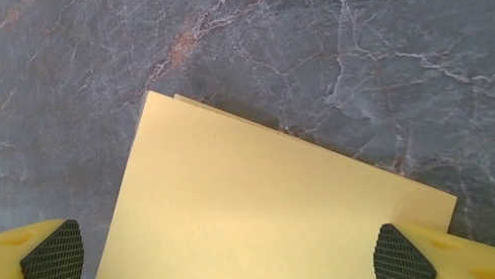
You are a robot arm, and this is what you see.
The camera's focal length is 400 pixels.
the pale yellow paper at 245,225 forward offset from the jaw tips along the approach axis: 2 centimetres.
